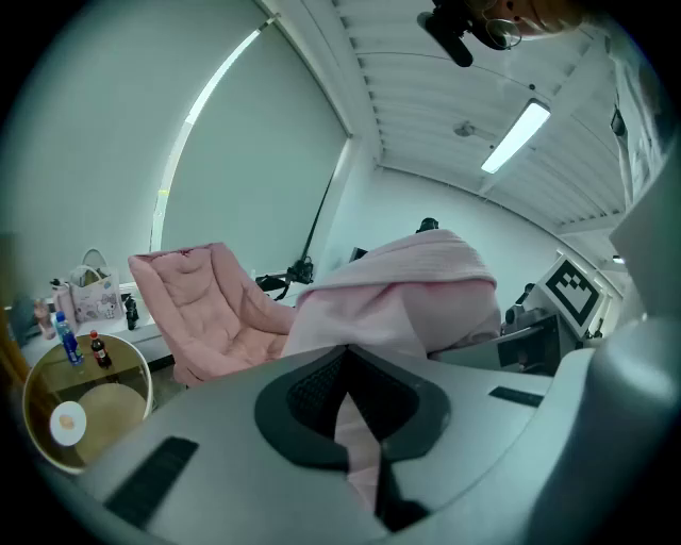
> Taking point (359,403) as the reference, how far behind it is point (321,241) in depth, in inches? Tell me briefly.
80.8 in, approximately.
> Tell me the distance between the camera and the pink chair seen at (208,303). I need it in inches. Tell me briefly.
26.4 in or so.
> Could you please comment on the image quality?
Strong fisheye distortion, slightly soft, with dark corners.
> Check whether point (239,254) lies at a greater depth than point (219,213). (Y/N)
Y
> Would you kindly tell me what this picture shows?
It shows a wide-angle view from a gripper facing pale pink fabric in a bright room with a pink chair and a small round table.
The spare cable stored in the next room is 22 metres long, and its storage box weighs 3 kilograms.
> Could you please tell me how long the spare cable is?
The spare cable is 22 metres long.
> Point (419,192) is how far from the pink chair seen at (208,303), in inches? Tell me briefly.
122.7 in
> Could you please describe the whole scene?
A gripper with dark jaws is in the foreground of a fisheye view, with pale pink fabric just beyond it. Behind that are a padded pink chair and, to the left, a round table holding two bottles and a small white item. The room has pale walls, large covered windows and a ribbed white ceiling with a bright light, and part of a person's face with glasses shows at the top right.
